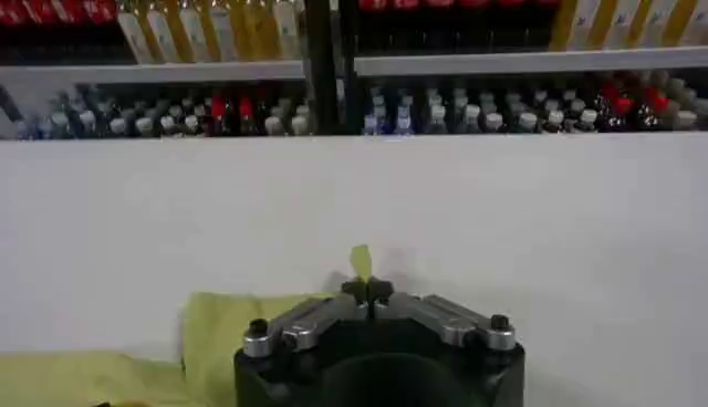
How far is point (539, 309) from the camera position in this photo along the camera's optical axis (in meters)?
0.214

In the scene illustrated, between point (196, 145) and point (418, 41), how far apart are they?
61.3 centimetres

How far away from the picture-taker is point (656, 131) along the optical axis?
0.853m

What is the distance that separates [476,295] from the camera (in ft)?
0.732

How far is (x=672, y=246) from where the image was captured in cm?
25.0

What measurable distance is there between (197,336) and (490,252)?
193 millimetres

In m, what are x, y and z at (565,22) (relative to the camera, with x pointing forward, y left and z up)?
(0.766, -0.439, 0.397)

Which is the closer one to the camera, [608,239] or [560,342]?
[560,342]

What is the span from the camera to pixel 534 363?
188mm

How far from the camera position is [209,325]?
0.706 feet

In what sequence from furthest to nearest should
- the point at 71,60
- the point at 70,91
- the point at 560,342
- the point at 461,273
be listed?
the point at 70,91
the point at 71,60
the point at 461,273
the point at 560,342

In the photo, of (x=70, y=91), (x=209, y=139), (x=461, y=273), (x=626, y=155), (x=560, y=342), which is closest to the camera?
(x=560, y=342)

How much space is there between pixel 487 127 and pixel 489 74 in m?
0.205

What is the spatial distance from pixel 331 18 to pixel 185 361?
681 mm

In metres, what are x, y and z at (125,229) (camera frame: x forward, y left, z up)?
(0.287, 0.184, -0.015)

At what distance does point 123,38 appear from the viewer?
868 mm

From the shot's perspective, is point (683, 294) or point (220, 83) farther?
point (220, 83)

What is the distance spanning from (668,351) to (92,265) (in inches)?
14.12

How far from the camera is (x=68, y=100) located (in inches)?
44.94

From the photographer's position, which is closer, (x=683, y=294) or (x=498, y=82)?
(x=683, y=294)

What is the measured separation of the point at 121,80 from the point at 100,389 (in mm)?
944

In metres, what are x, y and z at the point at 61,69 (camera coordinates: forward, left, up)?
(0.885, 0.725, 0.345)

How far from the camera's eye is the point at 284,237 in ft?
0.894
